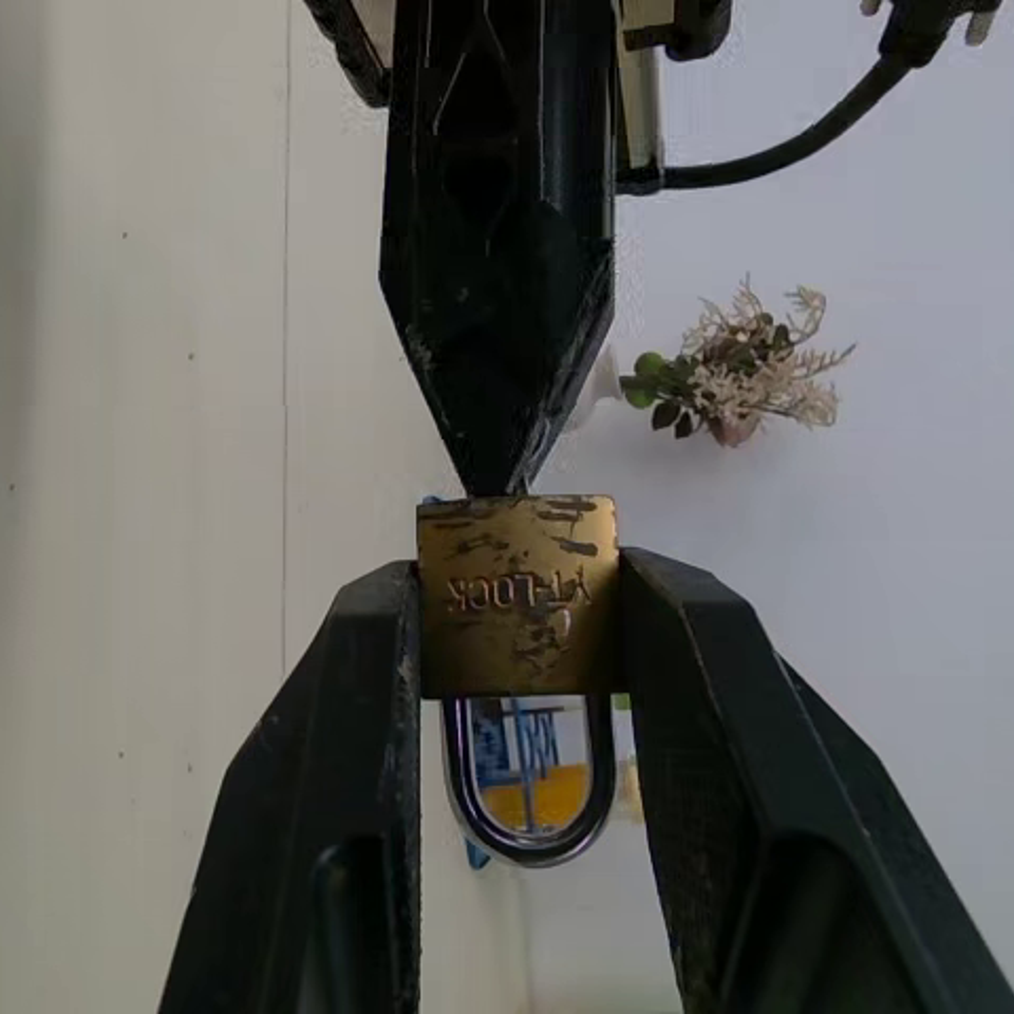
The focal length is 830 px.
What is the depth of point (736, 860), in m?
0.062
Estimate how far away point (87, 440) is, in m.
0.233
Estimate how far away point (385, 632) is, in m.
0.079
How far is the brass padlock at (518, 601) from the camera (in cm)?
9.6
